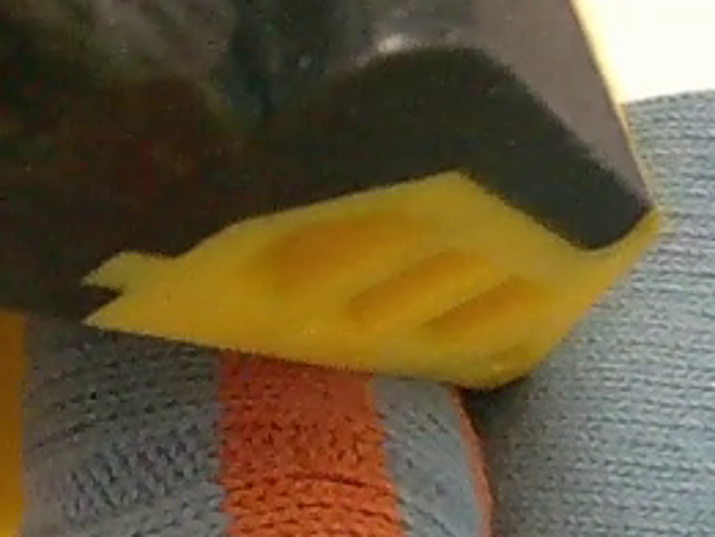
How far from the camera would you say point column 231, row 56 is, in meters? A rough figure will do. About 0.04 m
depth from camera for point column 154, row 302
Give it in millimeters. About 56 mm
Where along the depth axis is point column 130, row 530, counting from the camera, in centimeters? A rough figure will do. About 8 cm
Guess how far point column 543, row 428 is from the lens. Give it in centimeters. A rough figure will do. About 10 cm
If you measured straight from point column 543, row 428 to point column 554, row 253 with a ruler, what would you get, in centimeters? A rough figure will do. About 4 cm
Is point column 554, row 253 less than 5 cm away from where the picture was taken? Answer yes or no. No
